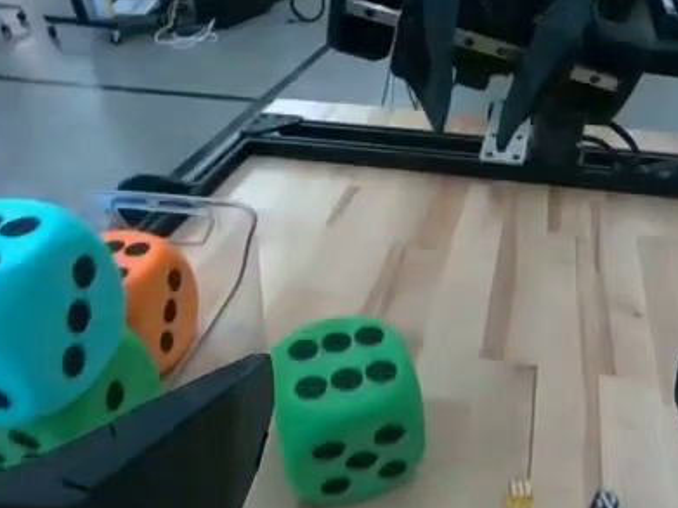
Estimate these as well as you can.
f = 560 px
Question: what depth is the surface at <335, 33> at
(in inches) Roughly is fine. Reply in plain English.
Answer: The camera is separated from the surface at <335, 33> by 14 in.

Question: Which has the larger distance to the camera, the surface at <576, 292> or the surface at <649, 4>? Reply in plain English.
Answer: Of the surface at <576, 292> and the surface at <649, 4>, the one sitting further away is the surface at <649, 4>.

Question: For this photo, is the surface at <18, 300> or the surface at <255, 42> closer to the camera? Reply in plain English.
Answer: From the camera's viewpoint, the closer of the surface at <18, 300> and the surface at <255, 42> is the surface at <18, 300>.

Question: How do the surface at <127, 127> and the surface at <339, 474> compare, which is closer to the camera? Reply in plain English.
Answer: From the camera's viewpoint, the closer of the surface at <127, 127> and the surface at <339, 474> is the surface at <339, 474>.

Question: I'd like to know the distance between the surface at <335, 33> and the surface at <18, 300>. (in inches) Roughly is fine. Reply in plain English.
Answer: From the surface at <335, 33> to the surface at <18, 300> it is 9 in.

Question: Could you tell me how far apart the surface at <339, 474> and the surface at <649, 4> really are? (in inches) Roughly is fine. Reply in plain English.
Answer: Straight-line distance, the surface at <339, 474> to the surface at <649, 4>: 39 in.

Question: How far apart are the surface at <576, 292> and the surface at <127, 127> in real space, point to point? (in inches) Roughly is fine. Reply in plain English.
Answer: The distance separating the surface at <576, 292> and the surface at <127, 127> is roughly 120 in.

